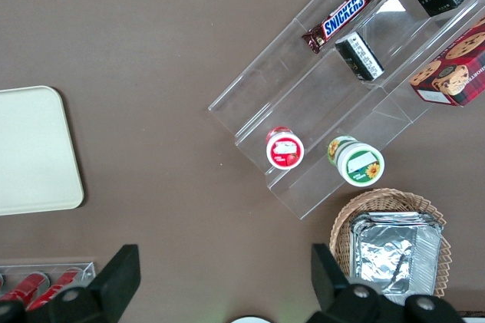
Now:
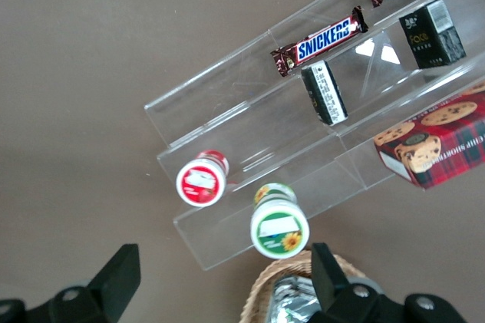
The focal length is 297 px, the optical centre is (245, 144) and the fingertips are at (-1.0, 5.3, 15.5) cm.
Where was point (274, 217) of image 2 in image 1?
[356, 156]
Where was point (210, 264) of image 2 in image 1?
[303, 213]
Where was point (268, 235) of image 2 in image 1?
[355, 170]
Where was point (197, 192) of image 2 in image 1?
[284, 158]
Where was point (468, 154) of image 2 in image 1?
out of view
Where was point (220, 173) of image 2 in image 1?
[298, 139]
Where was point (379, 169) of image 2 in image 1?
[419, 104]
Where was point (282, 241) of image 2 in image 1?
[366, 172]
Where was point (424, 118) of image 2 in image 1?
[447, 54]
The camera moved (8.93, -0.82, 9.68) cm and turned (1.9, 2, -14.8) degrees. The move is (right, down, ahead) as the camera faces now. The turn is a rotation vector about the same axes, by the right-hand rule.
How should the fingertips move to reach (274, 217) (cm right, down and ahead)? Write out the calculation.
Match in image 1: (356, 156)
Lens distortion: small
Without the rotation = (356, 156) rotated by (-1.9, -2, 14.8) degrees = (337, 192)
Parallax in x = 337 - 274 = 63 px
Pixels from centre = 337 - 245 = 92 px
Depth = (focal length * move right - pixels from centre * move ahead) / parallax = (297 * 8.93 - 92 * 9.68) / 63 = (2652.21 - 890.56) / 63 = 1761.65 / 63 = 28.0 cm
Right of the camera = (x - centre x) * depth / focal length = (274 - 245) * 28.0 / 297 = 2.7 cm
Down from the camera = (y - centre y) * depth / focal length = (217 - 144) * 28.0 / 297 = 6.9 cm
From the fingertips = (right, down, depth) - fingertips = (2.7, 6.9, 28.0) - (-1.0, 5.3, 15.5) = (3.7, 1.6, 12.5) cm
Is that point where the fingertips would close? no
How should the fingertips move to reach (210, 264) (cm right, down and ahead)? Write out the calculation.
Match in image 1: (303, 213)
Lens distortion: small
Without the rotation = (303, 213) rotated by (-1.9, -2, 14.8) degrees = (272, 234)
Parallax in x = 272 - 210 = 62 px
Pixels from centre = 272 - 245 = 27 px
Depth = (focal length * move right - pixels from centre * move ahead) / parallax = (297 * 8.93 - 27 * 9.68) / 62 = (2652.21 - 261.36) / 62 = 2390.85 / 62 = 38.6 cm
Right of the camera = (x - centre x) * depth / focal length = (210 - 245) * 38.6 / 297 = -4.5 cm
Down from the camera = (y - centre y) * depth / focal length = (264 - 144) * 38.6 / 297 = 15.6 cm
From the fingertips = (right, down, depth) - fingertips = (-4.5, 15.6, 38.6) - (-1.0, 5.3, 15.5) = (-3.5, 10.3, 23.1) cm
Is that point where the fingertips would close? no
